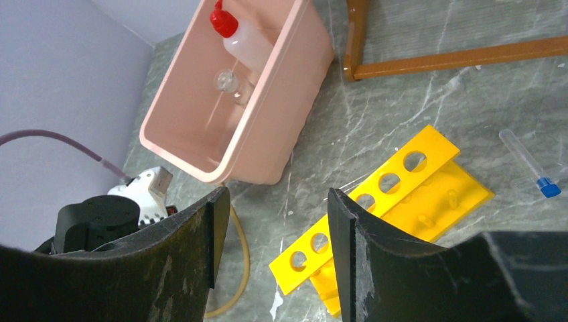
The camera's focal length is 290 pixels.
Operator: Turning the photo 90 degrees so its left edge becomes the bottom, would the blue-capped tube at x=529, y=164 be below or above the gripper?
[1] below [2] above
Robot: 2
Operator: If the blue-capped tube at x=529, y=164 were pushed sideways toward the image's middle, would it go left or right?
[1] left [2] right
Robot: 1
